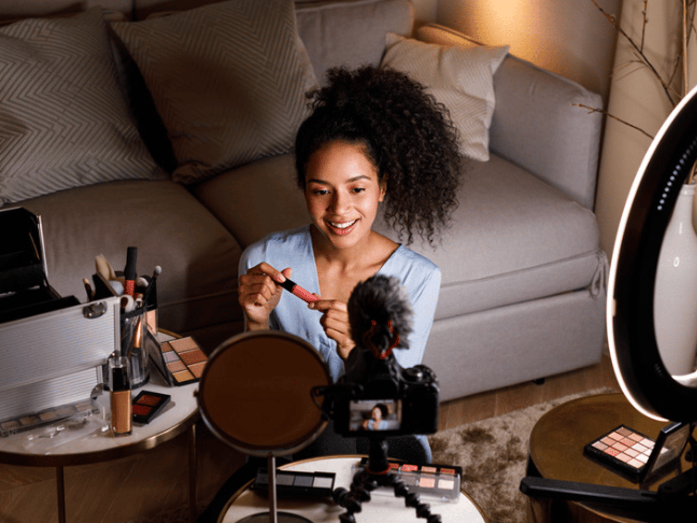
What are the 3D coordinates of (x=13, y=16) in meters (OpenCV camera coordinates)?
(-1.01, -0.73, 2.35)

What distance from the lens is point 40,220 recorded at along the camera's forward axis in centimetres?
136

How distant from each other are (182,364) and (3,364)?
1.11ft

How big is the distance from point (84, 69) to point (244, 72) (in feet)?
1.45

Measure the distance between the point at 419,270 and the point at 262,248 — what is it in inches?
12.2

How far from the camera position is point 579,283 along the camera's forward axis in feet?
7.09

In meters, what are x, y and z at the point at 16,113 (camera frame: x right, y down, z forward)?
(-0.86, -0.38, 2.02)

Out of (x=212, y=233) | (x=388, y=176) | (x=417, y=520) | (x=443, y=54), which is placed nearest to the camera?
(x=417, y=520)

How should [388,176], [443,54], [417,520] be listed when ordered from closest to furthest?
[417,520] < [388,176] < [443,54]

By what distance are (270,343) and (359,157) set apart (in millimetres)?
694

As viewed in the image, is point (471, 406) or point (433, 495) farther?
point (471, 406)

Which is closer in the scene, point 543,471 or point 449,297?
point 543,471

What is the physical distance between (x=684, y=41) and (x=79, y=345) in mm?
1589

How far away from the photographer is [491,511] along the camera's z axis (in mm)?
1700

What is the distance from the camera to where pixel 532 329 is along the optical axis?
2120 mm

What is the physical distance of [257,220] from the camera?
6.65 feet

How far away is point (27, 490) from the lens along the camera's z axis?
177cm

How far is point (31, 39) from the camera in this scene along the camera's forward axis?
6.96 feet

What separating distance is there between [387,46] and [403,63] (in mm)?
159

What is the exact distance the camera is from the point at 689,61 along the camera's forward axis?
6.74 ft

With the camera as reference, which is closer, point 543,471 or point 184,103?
point 543,471

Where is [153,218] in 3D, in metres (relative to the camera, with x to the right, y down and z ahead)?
(-0.49, -0.11, 1.98)

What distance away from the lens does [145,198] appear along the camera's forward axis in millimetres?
2083
